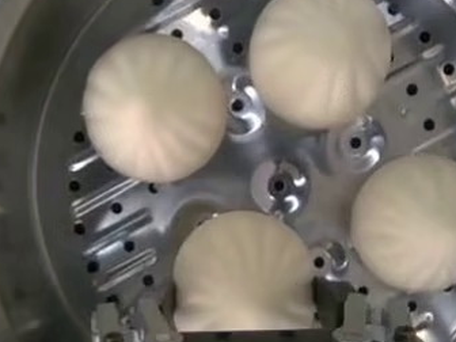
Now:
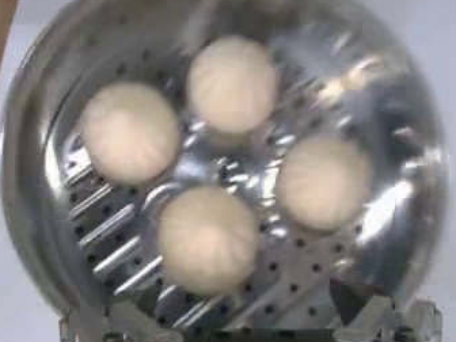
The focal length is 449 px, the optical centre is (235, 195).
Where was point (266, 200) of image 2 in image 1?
[332, 229]
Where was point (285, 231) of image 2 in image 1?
[350, 274]
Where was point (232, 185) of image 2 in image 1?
[289, 201]
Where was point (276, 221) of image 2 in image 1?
[337, 260]
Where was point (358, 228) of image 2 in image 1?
[448, 291]
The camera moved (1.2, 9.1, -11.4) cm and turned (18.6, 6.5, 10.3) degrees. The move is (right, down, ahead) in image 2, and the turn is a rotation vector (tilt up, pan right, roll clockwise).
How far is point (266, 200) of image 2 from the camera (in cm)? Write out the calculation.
In image 1: (332, 229)
Lens distortion: small
Corrected for the turn = (332, 229) rotated by (-18.6, -6.5, -10.3) degrees = (303, 367)
Disparity in y = 367 - 200 = 167 px
Pixels from centre = 367 - 195 = 172 px
Depth = (focal length × move down - pixels from centre × move ahead) / disparity = (449 × 9.1 - 172 × (-11.4)) / 167 = (4085.9 - (-1960.8)) / 167 = 6046.7 / 167 = 36.2 cm
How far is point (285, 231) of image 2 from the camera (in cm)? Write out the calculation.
In image 1: (350, 274)
Lens distortion: small
Corrected for the turn = (350, 274) rotated by (-18.6, -6.5, -10.3) degrees = (334, 414)
Disparity in y = 414 - 231 = 183 px
Pixels from centre = 414 - 195 = 219 px
Depth = (focal length × move down - pixels from centre × move ahead) / disparity = (449 × 9.1 - 219 × (-11.4)) / 183 = (4085.9 - (-2496.6)) / 183 = 6582.5 / 183 = 36.0 cm
